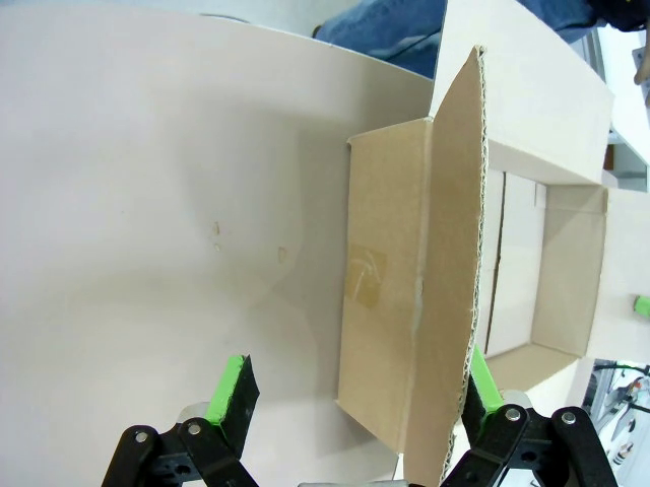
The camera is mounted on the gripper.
depth from camera for the surface at [210, 200]
Report lengths in centimeters. No need to be exact. In this image, the depth of the surface at [210, 200] is roughly 26 centimetres.
What distance separates the surface at [158, 423] from the camera in centimeters? No need to be exact. The camera's distance to the surface at [158, 423] comes out to 26 centimetres.
How far is the surface at [80, 450] from me, looking through this camera in centimeters? No need to be exact. The depth of the surface at [80, 450] is 23 centimetres.
Which is nearer to the camera, would you say: the surface at [285, 356] or the surface at [161, 153]? From the camera's viewpoint, the closer of the surface at [285, 356] and the surface at [161, 153] is the surface at [161, 153].
Could you estimate how far the surface at [404, 286] is from the camera in centimeters? No need to be exact. The surface at [404, 286] appears at a camera distance of 24 centimetres.
